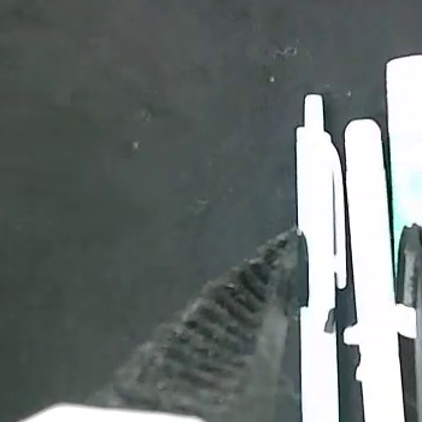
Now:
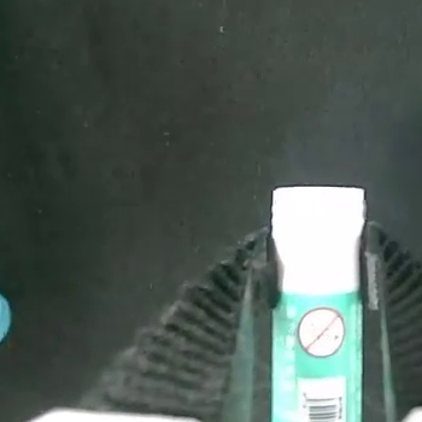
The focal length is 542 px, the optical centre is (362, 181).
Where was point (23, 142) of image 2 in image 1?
out of view
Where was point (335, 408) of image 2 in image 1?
out of view
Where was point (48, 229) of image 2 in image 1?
out of view
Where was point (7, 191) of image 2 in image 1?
out of view
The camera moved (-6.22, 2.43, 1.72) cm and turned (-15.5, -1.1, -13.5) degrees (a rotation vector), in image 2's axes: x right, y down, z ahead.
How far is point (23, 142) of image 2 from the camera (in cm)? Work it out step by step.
Match in image 1: out of view, so can't triangulate
Depth by eye ≈ 16.4 cm
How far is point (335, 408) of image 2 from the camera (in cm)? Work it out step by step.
Match in image 1: out of view, so can't triangulate
Depth by eye ≈ 12.7 cm
